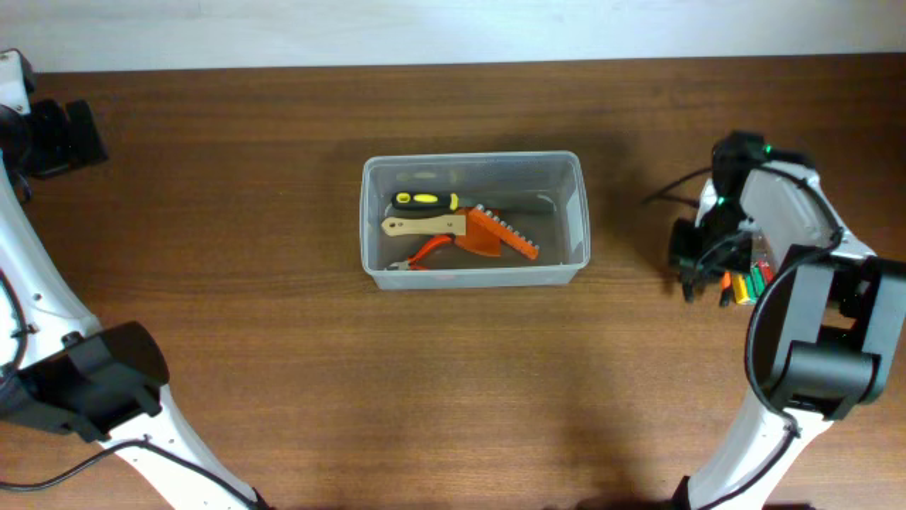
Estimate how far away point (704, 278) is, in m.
0.862
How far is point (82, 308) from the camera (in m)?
0.507
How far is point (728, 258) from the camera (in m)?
0.823
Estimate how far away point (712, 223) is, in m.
0.790
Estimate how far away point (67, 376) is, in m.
0.526
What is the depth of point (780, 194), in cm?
62.5
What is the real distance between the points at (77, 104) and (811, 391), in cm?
74.5
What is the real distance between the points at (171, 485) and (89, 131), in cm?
36.3
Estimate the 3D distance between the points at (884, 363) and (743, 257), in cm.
34.5
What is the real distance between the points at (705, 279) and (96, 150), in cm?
74.1
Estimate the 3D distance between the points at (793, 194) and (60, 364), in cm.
67.2
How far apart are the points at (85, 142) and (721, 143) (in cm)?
73.2
